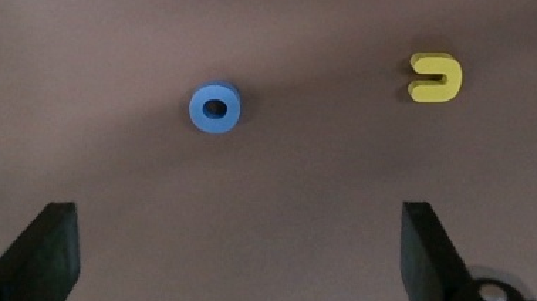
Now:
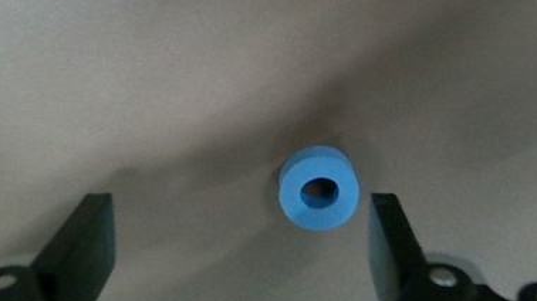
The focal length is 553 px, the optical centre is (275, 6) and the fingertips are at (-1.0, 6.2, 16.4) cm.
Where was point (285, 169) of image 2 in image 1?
[197, 89]
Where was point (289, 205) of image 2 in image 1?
[194, 112]
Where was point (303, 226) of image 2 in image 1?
[199, 127]
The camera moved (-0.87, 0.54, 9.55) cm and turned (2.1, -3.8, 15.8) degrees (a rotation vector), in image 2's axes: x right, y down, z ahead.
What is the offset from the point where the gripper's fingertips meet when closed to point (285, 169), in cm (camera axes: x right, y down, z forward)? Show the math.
Same point in image 1: (197, 89)
Lens distortion: small
With the camera's turn undone = (197, 89) rotated by (-2.1, 3.8, -15.8) degrees = (262, 122)
Parallax in y = 122 - 169 = -47 px
Pixels from centre = 122 - 6 = 116 px
Depth = (focal length × move down - pixels from centre × move ahead) / parallax = (553 × 0.54 - 116 × 9.55) / (-47) = (298.62 - 1107.8) / (-47) = -809.18 / (-47) = 17.2 cm
Right of the camera = (x - centre x) × depth / focal length = (285 - 275) × 17.2 / 553 = 0.3 cm
Down from the camera = (y - centre y) × depth / focal length = (169 - 6) × 17.2 / 553 = 5.1 cm
Offset = (right, down, depth) - fingertips = (0.3, 5.1, 17.2) - (-1.0, 6.2, 16.4) = (1.3, -1.1, 0.8) cm
Would closing now pinch that exact spot? maybe
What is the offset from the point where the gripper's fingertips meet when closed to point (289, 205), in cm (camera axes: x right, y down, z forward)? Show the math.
Same point in image 1: (194, 112)
Lens distortion: small
With the camera's turn undone = (194, 112) rotated by (-2.1, 3.8, -15.8) degrees = (265, 145)
Parallax in y = 145 - 205 = -60 px
Pixels from centre = 145 - 6 = 139 px
Depth = (focal length × move down - pixels from centre × move ahead) / parallax = (553 × 0.54 - 139 × 9.55) / (-60) = (298.62 - 1327.45) / (-60) = -1028.83 / (-60) = 17.1 cm
Right of the camera = (x - centre x) × depth / focal length = (289 - 275) × 17.1 / 553 = 0.4 cm
Down from the camera = (y - centre y) × depth / focal length = (205 - 6) × 17.1 / 553 = 6.2 cm
Offset = (right, down, depth) - fingertips = (0.4, 6.2, 17.1) - (-1.0, 6.2, 16.4) = (1.4, 0.0, 0.7) cm
Would closing now pinch that exact spot? maybe
